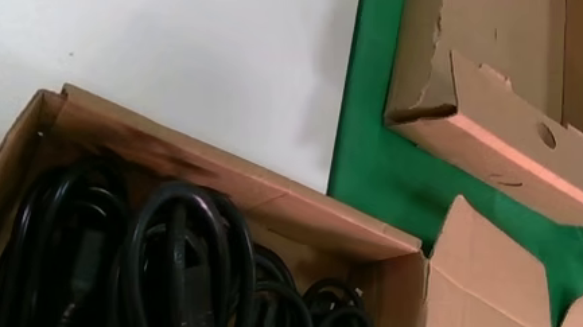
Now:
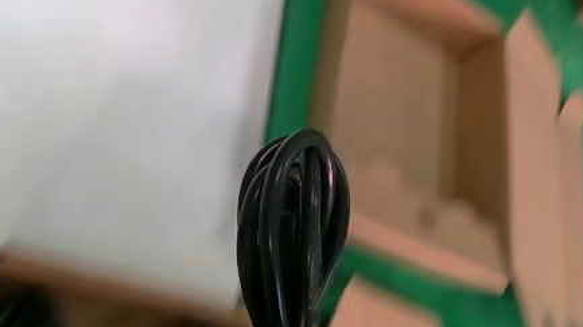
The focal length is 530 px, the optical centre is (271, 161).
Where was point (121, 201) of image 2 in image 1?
[192, 85]
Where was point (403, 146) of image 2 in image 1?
[506, 67]
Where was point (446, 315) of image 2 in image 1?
[551, 263]
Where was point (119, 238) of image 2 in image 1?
[188, 127]
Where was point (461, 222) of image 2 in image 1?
[582, 148]
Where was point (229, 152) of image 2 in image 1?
[314, 49]
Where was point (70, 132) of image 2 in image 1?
[137, 1]
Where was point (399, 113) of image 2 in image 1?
[502, 31]
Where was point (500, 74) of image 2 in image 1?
out of view
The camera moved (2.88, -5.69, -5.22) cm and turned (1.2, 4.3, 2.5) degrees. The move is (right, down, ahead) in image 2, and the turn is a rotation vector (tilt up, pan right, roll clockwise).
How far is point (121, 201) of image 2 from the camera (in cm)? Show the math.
Same point in image 1: (192, 85)
Lens distortion: small
With the camera's turn undone = (192, 85) rotated by (-1.2, -4.3, -2.5) degrees = (148, 100)
Parallax in y = 100 − 201 = -101 px
Pixels from centre = 100 − 161 = -61 px
Depth = (focal length × move down − pixels from centre × move ahead) ÷ parallax = (530 × (-5.69) − (-61) × (-5.22)) ÷ (-101) = (-3015.7 − 318.42) ÷ (-101) = -3334.12 ÷ (-101) = 33.0 cm
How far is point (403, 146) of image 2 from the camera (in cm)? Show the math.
Same point in image 1: (506, 67)
Lens distortion: small
With the camera's turn undone = (506, 67) rotated by (-1.2, -4.3, -2.5) degrees = (455, 72)
Parallax in y = 72 − 146 = -74 px
Pixels from centre = 72 − 161 = -89 px
Depth = (focal length × move down − pixels from centre × move ahead) ÷ parallax = (530 × (-5.69) − (-89) × (-5.22)) ÷ (-74) = (-3015.7 − 464.58) ÷ (-74) = -3480.28 ÷ (-74) = 47.0 cm
